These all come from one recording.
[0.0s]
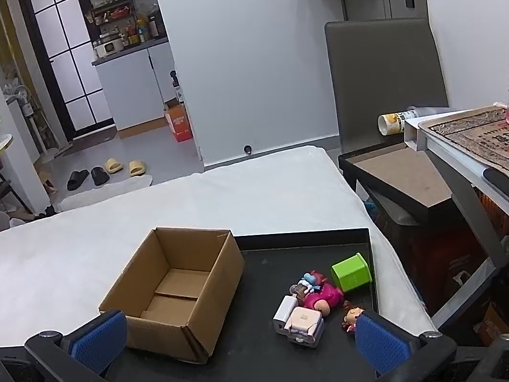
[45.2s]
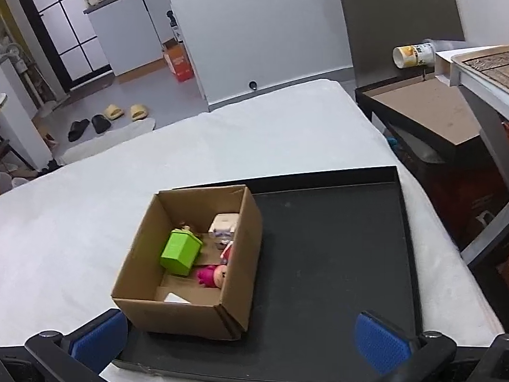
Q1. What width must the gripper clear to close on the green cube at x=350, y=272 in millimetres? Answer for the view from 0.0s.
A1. 58 millimeters

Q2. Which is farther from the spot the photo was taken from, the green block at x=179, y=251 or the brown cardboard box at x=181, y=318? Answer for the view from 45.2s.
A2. the green block

